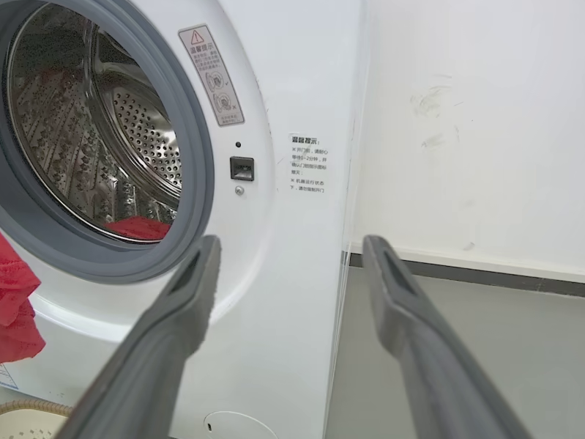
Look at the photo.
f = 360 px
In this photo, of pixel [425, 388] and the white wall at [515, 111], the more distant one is the white wall at [515, 111].
